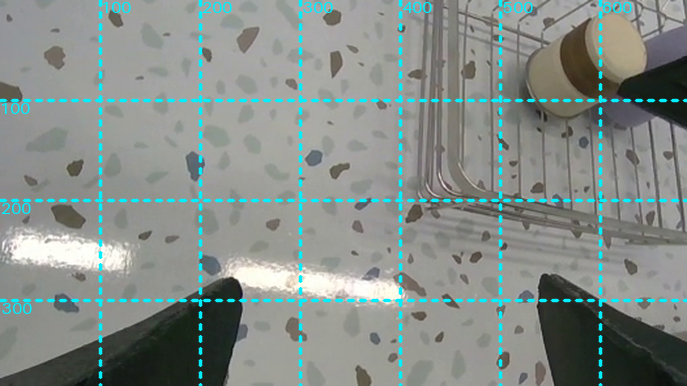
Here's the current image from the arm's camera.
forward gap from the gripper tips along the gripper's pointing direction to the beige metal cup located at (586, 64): 29cm
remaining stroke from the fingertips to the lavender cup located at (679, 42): 33cm
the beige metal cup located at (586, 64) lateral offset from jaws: right: 15cm
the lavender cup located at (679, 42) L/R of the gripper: right
